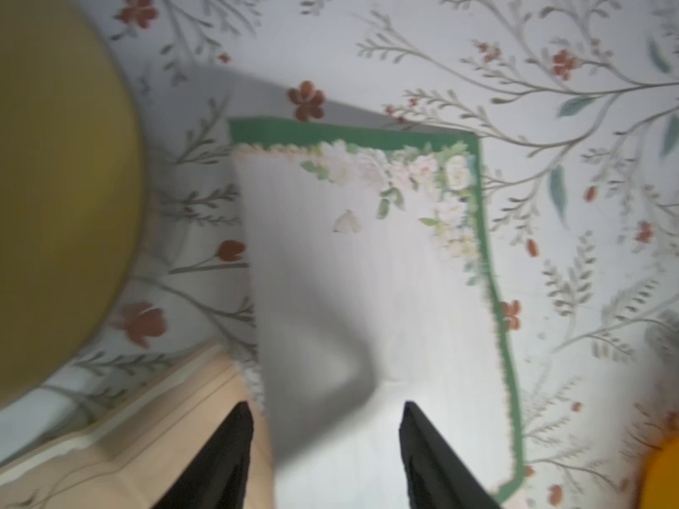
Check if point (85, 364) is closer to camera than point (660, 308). yes
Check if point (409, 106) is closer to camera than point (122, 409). no
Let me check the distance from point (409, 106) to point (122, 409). 0.16 m
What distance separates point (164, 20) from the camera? 0.11 m
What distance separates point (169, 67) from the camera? 0.11 m
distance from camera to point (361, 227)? 0.13 m
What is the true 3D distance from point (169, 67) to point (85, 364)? 0.11 m
